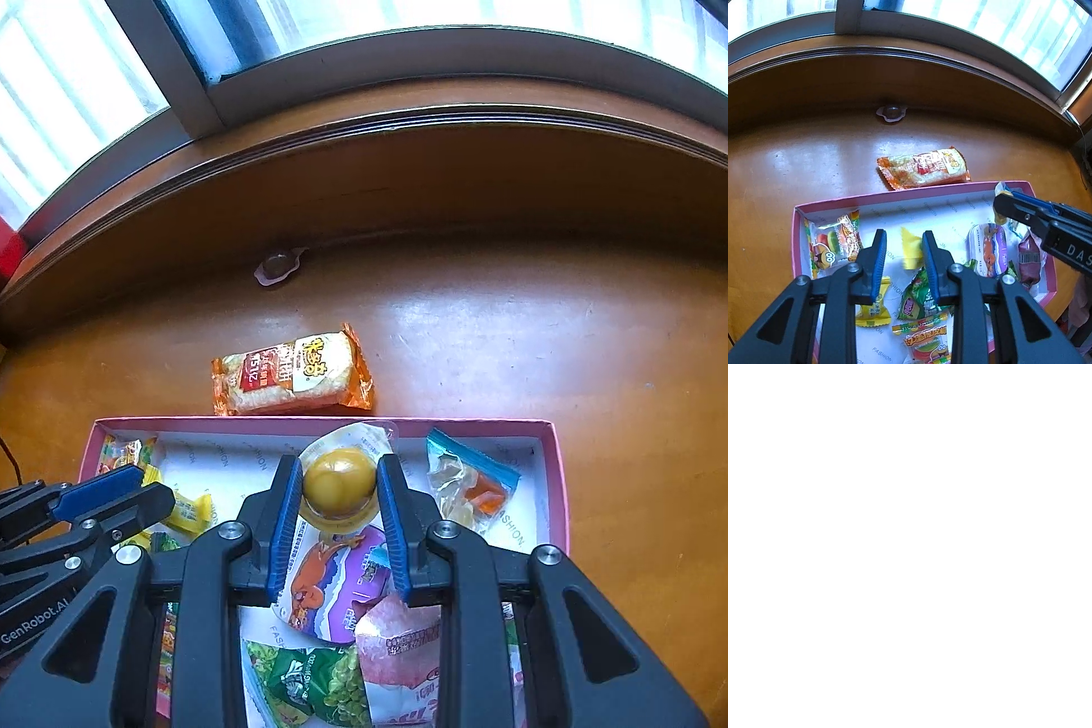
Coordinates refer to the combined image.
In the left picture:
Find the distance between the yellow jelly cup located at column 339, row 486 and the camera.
Estimated at 114 mm.

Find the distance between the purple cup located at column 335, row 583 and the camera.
Estimated at 130 mm.

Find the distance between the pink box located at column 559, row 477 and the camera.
Estimated at 121 mm.

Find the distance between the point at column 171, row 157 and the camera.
Estimated at 276 mm.

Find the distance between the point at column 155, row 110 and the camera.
Estimated at 279 mm.

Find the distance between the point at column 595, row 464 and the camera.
Estimated at 139 mm.

